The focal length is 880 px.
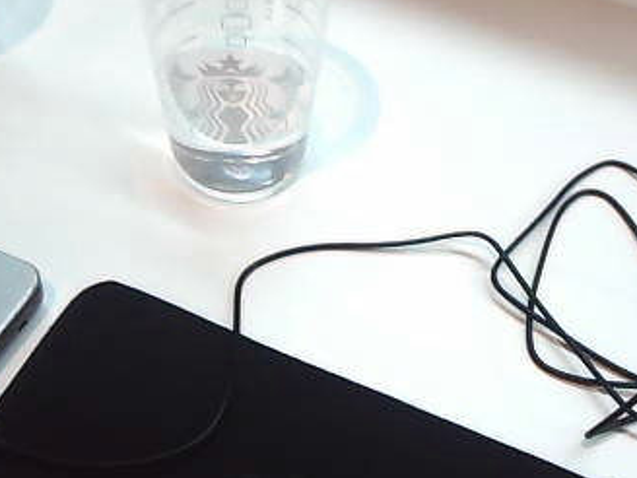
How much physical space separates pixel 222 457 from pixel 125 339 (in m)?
0.066

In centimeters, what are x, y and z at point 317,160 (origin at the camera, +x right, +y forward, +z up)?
(-0.1, 44.3, 4.0)

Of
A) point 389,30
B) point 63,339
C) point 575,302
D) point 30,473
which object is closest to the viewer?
point 30,473

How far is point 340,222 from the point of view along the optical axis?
42.1cm

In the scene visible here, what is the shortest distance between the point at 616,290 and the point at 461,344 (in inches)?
3.22

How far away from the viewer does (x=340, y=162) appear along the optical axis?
0.443 m

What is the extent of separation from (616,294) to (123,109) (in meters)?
0.260

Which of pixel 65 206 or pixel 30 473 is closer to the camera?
pixel 30 473

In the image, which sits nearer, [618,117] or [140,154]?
[140,154]

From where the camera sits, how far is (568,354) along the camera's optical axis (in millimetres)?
384

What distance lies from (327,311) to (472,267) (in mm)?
73

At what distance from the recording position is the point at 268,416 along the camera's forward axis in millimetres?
356

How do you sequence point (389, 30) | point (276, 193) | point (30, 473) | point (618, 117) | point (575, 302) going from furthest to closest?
point (389, 30) > point (618, 117) > point (276, 193) > point (575, 302) > point (30, 473)

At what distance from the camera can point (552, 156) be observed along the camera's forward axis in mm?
452

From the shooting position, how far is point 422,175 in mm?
441

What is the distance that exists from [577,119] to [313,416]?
0.741 ft

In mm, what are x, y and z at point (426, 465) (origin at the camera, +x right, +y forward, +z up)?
(42, 348, -87)

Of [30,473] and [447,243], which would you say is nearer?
[30,473]

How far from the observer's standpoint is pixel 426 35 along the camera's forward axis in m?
0.503

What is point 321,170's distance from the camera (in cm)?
43.9

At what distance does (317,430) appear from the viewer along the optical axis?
1.161 ft

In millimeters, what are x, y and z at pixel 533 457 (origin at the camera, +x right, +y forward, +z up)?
(85, 353, -86)

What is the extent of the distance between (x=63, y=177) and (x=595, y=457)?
27.0cm
